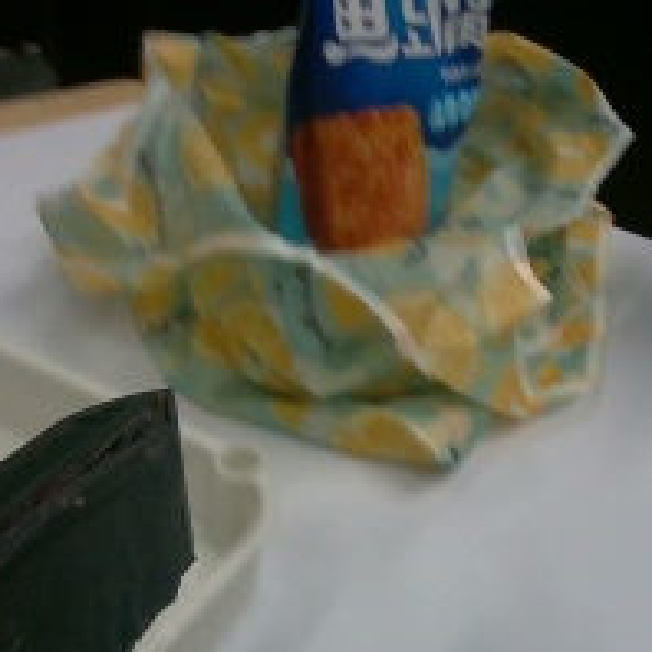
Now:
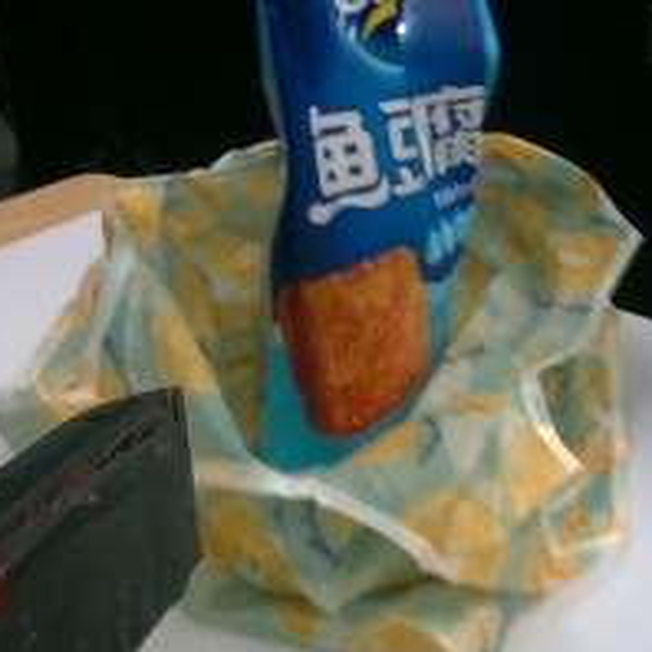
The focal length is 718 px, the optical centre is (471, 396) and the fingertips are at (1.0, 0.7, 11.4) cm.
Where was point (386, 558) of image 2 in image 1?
[373, 361]
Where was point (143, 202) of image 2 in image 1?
[179, 54]
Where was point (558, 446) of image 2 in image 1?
[532, 279]
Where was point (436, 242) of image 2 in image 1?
[439, 110]
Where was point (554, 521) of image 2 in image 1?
[528, 363]
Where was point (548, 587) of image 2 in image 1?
[517, 415]
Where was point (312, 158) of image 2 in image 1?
[329, 3]
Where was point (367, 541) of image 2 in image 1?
[357, 342]
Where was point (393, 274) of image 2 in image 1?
[398, 130]
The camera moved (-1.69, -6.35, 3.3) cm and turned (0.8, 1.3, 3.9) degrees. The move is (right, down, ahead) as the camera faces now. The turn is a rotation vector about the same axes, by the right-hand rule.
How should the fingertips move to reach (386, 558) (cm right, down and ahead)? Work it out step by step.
Match in image 1: (373, 361)
Lens distortion: small
With the camera's turn undone = (373, 361) rotated by (-0.8, -1.3, -3.9) degrees = (355, 378)
Parallax in y = 378 - 558 = -180 px
Pixels from centre = 378 - 396 = -18 px
Depth = (focal length * move down - pixels from centre * move ahead) / parallax = (718 * (-6.35) - (-18) * 3.3) / (-180) = (-4559.3 - (-59.4)) / (-180) = -4499.9 / (-180) = 25.0 cm
Right of the camera = (x - centre x) * depth / focal length = (386 - 471) * 25.0 / 718 = -3.0 cm
Down from the camera = (y - centre y) * depth / focal length = (558 - 396) * 25.0 / 718 = 5.6 cm
Offset = (right, down, depth) - fingertips = (-3.0, 5.6, 25.0) - (1.0, 0.7, 11.4) = (-4.0, 4.9, 13.6) cm
Is that point where the fingertips would close? no
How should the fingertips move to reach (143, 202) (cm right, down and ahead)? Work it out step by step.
Match in image 1: (179, 54)
Lens distortion: small
With the camera's turn undone = (179, 54) rotated by (-0.8, -1.3, -3.9) degrees = (139, 84)
Parallax in y = 84 - 202 = -118 px
Pixels from centre = 84 - 396 = -312 px
Depth = (focal length * move down - pixels from centre * move ahead) / parallax = (718 * (-6.35) - (-312) * 3.3) / (-118) = (-4559.3 - (-1029.6)) / (-118) = -3529.7 / (-118) = 29.9 cm
Right of the camera = (x - centre x) * depth / focal length = (143 - 471) * 29.9 / 718 = -13.7 cm
Down from the camera = (y - centre y) * depth / focal length = (202 - 396) * 29.9 / 718 = -8.1 cm
Offset = (right, down, depth) - fingertips = (-13.7, -8.1, 29.9) - (1.0, 0.7, 11.4) = (-14.7, -8.8, 18.5) cm
Is that point where the fingertips would close? no
